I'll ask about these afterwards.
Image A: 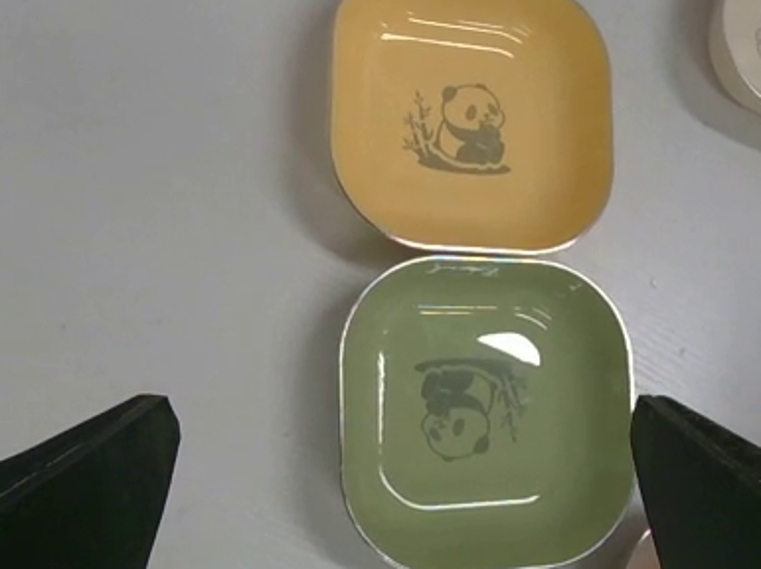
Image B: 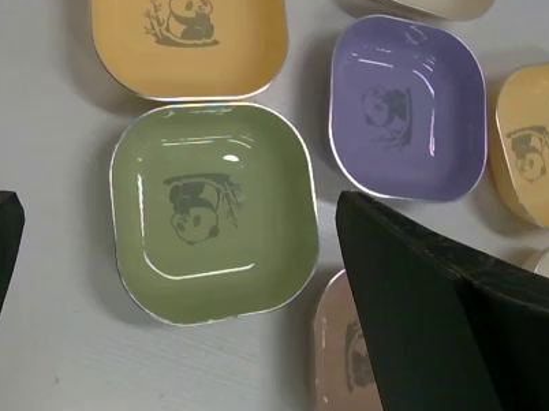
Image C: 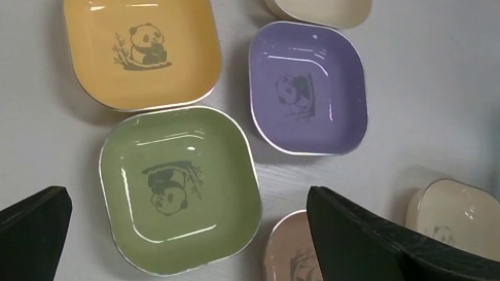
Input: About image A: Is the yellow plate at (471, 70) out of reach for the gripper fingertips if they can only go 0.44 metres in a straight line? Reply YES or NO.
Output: NO.
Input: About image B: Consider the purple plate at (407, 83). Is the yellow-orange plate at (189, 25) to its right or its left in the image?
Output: Left.
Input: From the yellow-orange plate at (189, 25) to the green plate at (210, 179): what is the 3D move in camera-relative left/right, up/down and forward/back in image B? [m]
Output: Right 0.016 metres, down 0.115 metres, back 0.013 metres.
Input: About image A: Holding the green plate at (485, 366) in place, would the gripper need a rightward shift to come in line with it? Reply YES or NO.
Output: YES.
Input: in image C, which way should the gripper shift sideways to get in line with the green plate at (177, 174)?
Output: Left.
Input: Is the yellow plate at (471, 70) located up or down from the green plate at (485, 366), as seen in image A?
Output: Up.
